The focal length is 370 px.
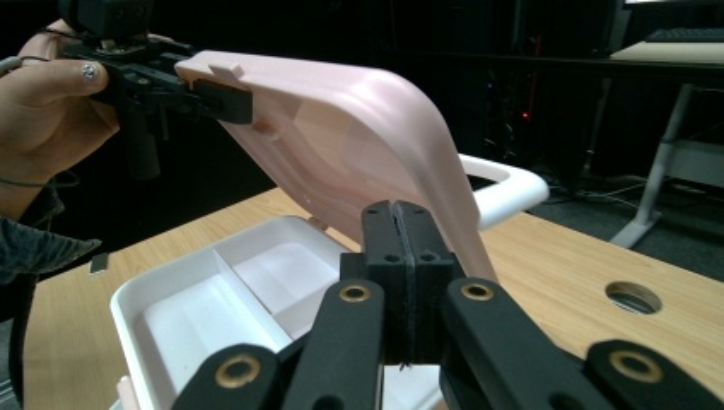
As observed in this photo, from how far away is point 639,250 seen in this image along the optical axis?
1434mm

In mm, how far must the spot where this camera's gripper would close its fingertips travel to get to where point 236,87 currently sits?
172

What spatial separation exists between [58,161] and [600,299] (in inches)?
20.35

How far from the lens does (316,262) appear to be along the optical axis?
12.42 inches

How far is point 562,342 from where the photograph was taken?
34.9cm

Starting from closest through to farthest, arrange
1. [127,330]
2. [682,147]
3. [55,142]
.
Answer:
[127,330]
[55,142]
[682,147]

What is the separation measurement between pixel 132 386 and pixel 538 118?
6.766ft

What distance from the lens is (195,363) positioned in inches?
9.25

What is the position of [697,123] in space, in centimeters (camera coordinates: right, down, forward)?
(131.6, -31.6, 144.3)

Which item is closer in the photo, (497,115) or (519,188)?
(519,188)

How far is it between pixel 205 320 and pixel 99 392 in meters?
0.181

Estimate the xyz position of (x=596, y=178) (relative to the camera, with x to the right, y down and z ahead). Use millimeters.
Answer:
(1211, -134, 1897)

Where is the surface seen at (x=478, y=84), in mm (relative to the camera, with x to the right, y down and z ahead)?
(486, -496, 1530)

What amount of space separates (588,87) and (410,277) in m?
1.942

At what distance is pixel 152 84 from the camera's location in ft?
0.775

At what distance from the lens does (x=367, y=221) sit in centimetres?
9.7

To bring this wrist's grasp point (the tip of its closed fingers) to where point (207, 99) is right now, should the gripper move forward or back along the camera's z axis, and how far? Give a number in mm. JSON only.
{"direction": "forward", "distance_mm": 131}

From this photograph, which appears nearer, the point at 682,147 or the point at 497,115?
the point at 682,147

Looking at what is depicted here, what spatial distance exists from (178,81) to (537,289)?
0.399 meters

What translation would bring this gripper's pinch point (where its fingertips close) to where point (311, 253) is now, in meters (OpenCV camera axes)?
(-0.052, 0.036, 0.214)

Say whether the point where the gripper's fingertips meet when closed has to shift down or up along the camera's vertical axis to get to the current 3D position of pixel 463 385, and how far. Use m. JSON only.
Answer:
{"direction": "down", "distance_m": 0.027}

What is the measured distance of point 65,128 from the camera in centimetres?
27.7

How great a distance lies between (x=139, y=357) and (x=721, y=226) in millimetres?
2059

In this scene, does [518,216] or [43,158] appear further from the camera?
[518,216]

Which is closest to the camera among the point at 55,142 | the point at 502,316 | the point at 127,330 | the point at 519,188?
the point at 502,316

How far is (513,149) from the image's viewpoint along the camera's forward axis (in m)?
2.022

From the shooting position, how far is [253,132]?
28.7 centimetres
